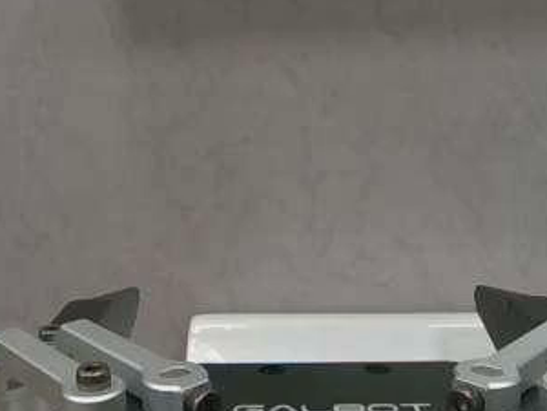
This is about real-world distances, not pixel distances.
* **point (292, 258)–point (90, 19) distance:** 26.7 centimetres.
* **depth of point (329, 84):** 59.5 centimetres.
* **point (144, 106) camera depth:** 60.5 centimetres.
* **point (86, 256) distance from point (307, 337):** 20.5 centimetres.
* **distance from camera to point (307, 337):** 62.0 centimetres.
